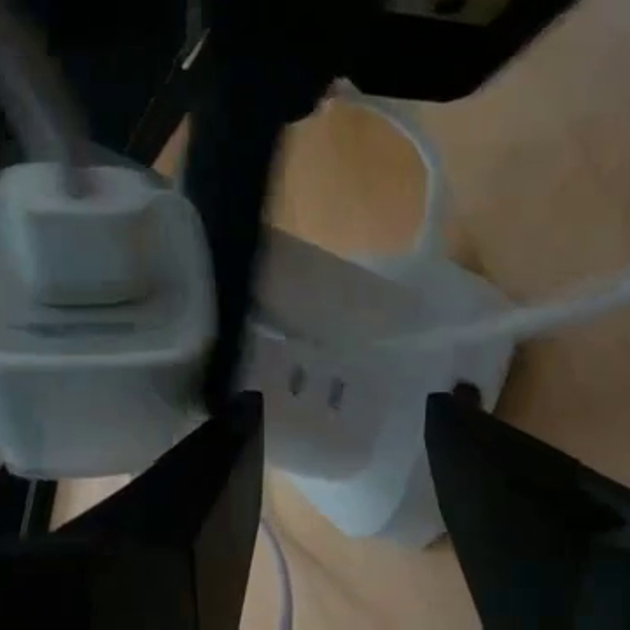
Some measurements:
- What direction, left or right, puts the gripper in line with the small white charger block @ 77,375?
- left
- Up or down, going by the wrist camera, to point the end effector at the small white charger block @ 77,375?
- up
